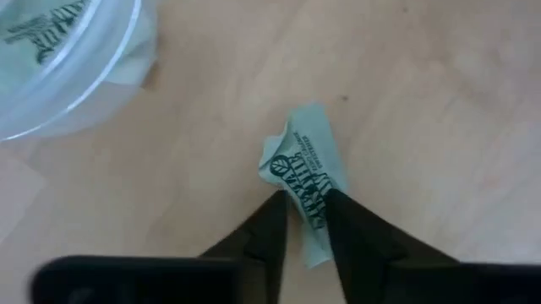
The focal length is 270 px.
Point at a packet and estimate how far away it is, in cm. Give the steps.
Pixel: (306, 190)
Opposite edges: (286, 123), (330, 259)
Apparent size = sqrt((330 - 286)^2 + (259 - 123)^2) = 143 px
Actual size: about 5.2 cm
Distance = focal length * actual size / apparent size = 270 * 5.2 / 143 = 9.8 cm
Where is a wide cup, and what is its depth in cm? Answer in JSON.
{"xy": [59, 62], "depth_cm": 9.8}
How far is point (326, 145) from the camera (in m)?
0.098
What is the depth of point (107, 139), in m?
0.105
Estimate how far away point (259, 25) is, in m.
0.106
